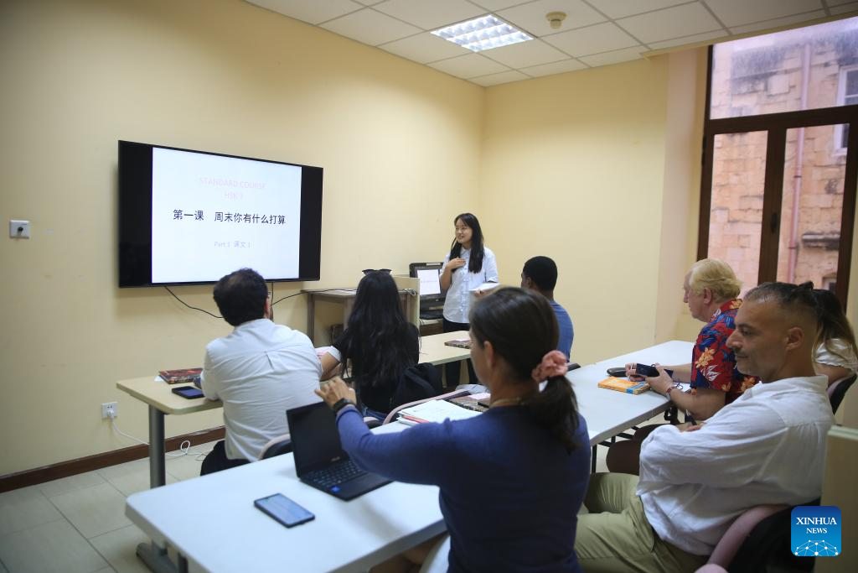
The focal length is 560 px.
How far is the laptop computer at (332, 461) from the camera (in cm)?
151.8
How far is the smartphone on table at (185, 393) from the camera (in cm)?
231.1
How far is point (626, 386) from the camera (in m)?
2.559
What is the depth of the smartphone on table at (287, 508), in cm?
131.1
